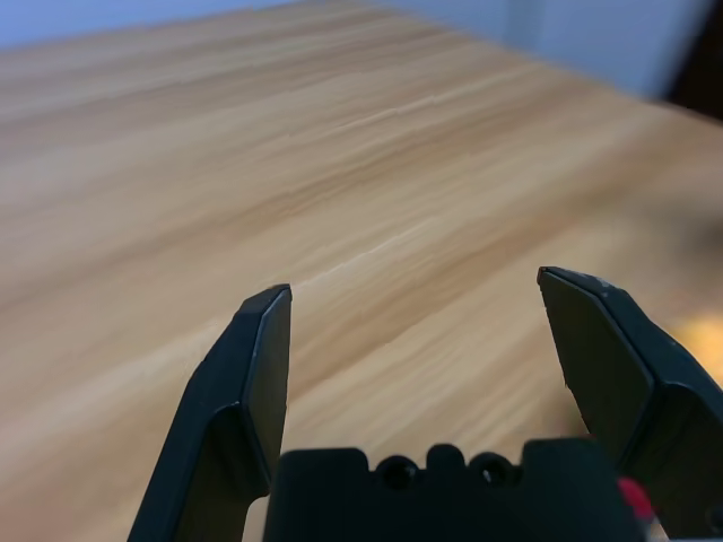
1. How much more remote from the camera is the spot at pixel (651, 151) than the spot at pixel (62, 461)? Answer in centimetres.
By about 31.3 centimeters.
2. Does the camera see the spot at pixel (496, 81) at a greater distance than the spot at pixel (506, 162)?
yep
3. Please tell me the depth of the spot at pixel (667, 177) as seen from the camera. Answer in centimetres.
Looks like 51.8 centimeters.
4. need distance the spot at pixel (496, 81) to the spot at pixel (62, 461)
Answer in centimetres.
Somewhere around 70.0 centimeters.
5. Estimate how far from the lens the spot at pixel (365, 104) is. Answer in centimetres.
I'd estimate 59.5 centimeters.
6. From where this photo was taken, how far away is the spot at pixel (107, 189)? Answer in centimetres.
Close to 43.8 centimeters.
